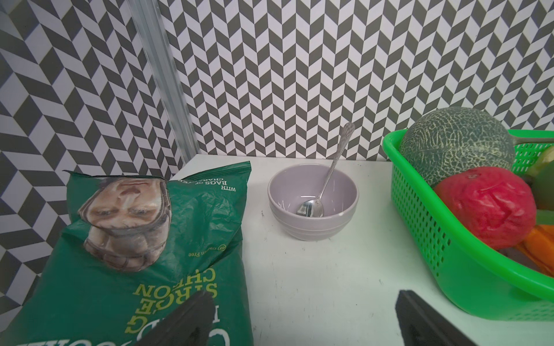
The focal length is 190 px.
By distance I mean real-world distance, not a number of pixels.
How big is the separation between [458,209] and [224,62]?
432mm

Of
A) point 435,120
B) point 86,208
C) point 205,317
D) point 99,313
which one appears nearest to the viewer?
point 205,317

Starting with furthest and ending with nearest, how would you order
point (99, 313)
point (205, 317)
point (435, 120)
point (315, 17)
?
1. point (315, 17)
2. point (435, 120)
3. point (99, 313)
4. point (205, 317)

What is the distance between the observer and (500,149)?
20.6 centimetres

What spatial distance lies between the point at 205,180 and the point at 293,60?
0.293 m

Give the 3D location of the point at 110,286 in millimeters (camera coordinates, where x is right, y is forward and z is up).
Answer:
(-141, 158, -85)

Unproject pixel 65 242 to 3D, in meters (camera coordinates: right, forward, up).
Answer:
(-0.175, 0.156, -0.051)

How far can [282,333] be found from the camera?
18.7cm

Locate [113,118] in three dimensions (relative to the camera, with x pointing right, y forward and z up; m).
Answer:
(-0.275, 0.314, 0.086)

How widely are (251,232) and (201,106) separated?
31.2 centimetres

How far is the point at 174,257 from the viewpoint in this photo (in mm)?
181

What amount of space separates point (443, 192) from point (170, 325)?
253 millimetres

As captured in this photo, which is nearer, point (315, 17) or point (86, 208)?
point (86, 208)

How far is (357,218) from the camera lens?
30.9 centimetres

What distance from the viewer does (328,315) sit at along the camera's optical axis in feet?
0.649

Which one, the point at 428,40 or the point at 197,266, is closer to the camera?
the point at 197,266

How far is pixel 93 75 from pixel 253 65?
25.4 cm

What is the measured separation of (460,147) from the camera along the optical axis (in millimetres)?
218

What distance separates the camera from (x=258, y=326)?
193 mm

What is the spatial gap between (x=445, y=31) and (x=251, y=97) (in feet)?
1.236

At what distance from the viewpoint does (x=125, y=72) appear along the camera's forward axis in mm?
329

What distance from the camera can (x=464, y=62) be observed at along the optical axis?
0.368m

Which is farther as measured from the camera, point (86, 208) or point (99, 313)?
point (86, 208)
